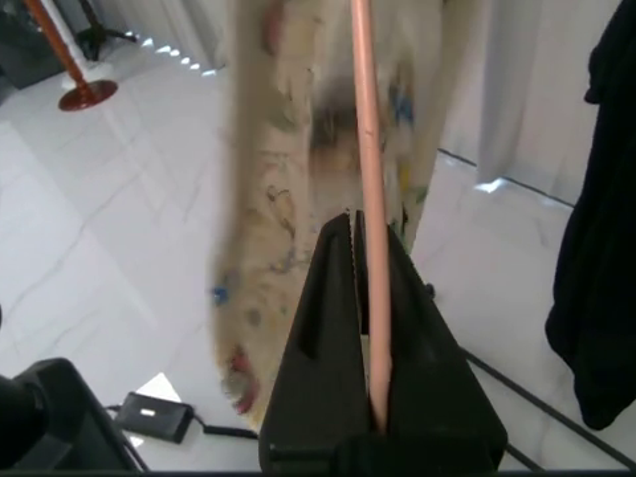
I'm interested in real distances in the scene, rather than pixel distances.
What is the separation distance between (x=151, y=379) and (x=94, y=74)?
2691 mm

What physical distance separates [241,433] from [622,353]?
91.6 cm

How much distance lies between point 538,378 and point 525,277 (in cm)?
33.5

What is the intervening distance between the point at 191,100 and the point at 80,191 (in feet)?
2.795

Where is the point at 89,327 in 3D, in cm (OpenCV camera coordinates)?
(-80.0, 31.4, 149.0)

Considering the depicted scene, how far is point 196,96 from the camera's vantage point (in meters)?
2.573

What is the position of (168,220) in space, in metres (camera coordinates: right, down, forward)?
(-0.631, -0.075, 1.816)

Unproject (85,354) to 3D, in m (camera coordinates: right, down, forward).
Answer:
(-0.772, 0.386, 1.411)

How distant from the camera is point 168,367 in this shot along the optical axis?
4.345 ft

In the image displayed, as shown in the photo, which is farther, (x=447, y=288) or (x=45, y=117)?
(x=45, y=117)

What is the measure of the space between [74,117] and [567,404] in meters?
2.950

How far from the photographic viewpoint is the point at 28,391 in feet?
1.492

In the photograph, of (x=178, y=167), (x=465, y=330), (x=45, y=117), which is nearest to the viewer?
(x=465, y=330)

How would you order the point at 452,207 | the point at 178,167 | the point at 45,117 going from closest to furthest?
the point at 452,207
the point at 178,167
the point at 45,117

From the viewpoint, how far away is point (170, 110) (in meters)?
2.502

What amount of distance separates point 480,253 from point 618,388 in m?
0.830

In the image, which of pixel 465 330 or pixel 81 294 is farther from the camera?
pixel 81 294

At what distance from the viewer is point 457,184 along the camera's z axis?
5.494ft

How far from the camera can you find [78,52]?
124.44 inches

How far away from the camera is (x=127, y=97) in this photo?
2.742m

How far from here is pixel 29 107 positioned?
294.2cm

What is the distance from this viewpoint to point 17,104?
3040 mm

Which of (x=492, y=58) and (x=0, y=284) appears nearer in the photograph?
(x=492, y=58)
